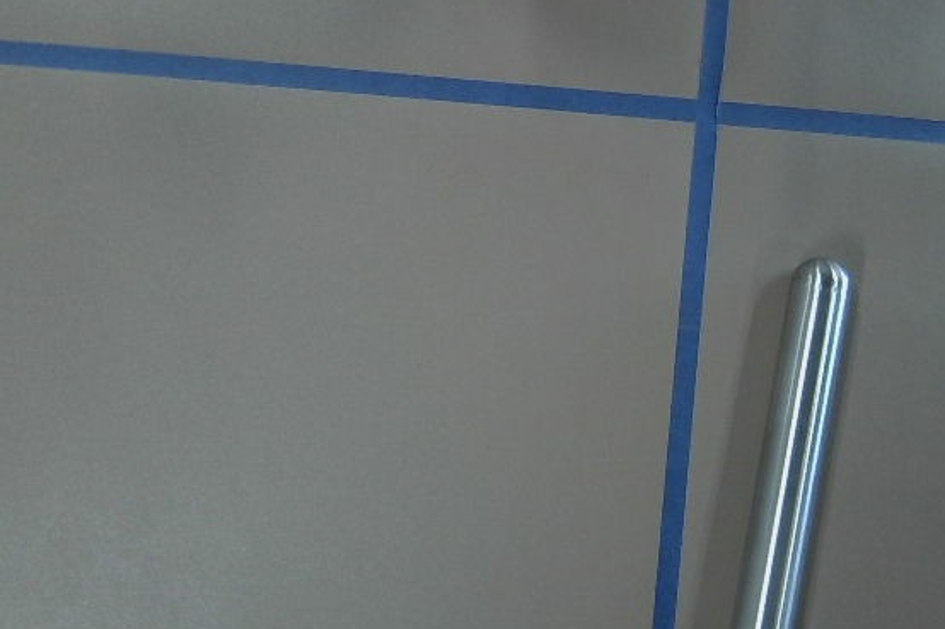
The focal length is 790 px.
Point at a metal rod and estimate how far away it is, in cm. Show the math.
Pixel: (816, 319)
Opposite edges: (761, 463), (822, 474)
Size in pixels = √((822 - 761)² + (474 - 463)²) = 62 px
Physical size ≈ 2.5 cm
Depth = focal length × physical size / size in pixels = 790 × 2.5 / 62 = 31.9 cm
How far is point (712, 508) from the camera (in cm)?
34.7
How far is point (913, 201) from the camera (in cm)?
34.3
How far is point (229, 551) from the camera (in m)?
0.34
